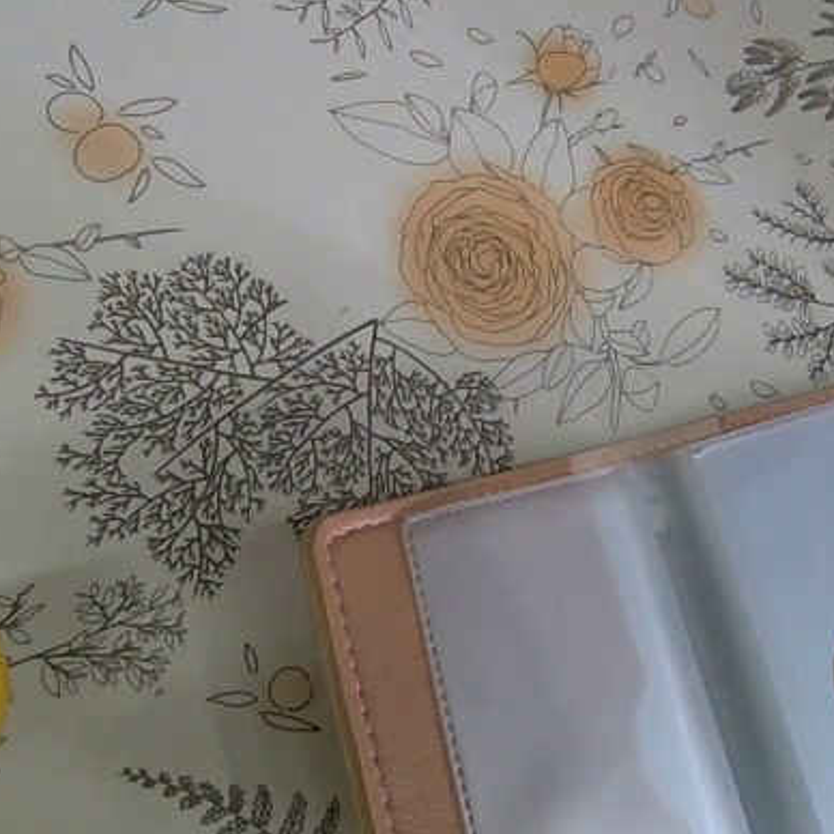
**Question:** How far is the fingertip position from the card holder located at [583, 643]? A rough figure will do. Tell me briefly.
**Answer:** 72 millimetres from the fingertips.

**Question:** Is the leather located at [355, 551] less than 30 millimetres away from the gripper tips or not? Write 1 for yes and 0 for no.
**Answer:** 0

